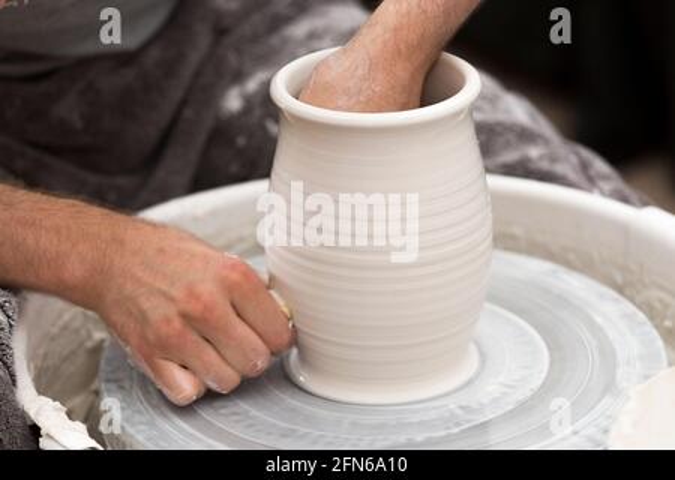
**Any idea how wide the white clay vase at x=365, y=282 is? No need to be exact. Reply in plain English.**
About 136 mm.

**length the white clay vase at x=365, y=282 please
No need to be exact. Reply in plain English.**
around 215 mm

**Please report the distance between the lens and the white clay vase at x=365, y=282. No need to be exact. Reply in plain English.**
About 1086 mm from the camera.

